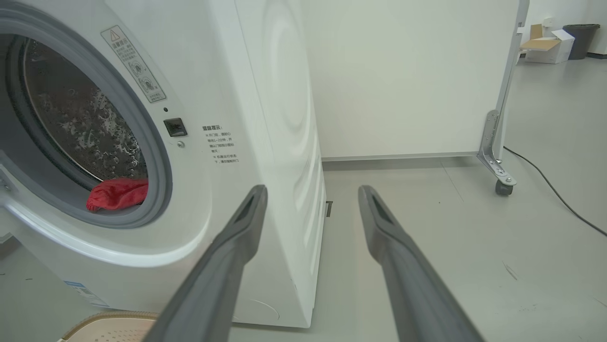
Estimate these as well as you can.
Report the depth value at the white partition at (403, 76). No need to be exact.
0.73 m.
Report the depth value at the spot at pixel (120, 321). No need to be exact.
0.44 m.
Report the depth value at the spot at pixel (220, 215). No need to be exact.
0.31 m.
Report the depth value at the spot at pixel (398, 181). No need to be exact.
0.88 m.
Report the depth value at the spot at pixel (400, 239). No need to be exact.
0.08 m.
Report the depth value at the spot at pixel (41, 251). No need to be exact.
0.45 m.
